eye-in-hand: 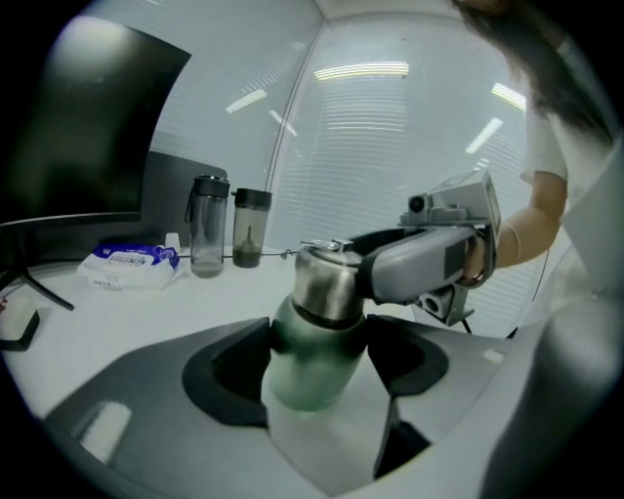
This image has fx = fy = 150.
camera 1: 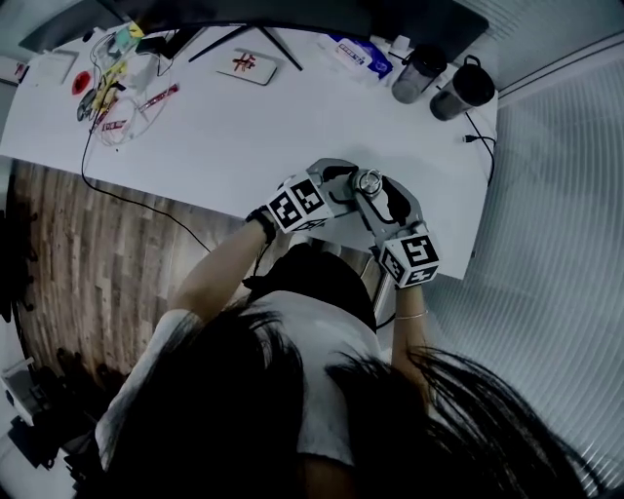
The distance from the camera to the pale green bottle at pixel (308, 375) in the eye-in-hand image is eight centimetres.
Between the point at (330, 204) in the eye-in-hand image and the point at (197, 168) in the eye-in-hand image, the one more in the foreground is the point at (197, 168) in the eye-in-hand image.
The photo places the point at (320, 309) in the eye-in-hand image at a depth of eight centimetres.
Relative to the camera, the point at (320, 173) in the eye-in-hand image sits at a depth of fifty-two centimetres.
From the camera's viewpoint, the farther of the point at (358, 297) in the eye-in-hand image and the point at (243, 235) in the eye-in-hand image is the point at (243, 235) in the eye-in-hand image.
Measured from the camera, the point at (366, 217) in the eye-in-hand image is forty-seven centimetres away.
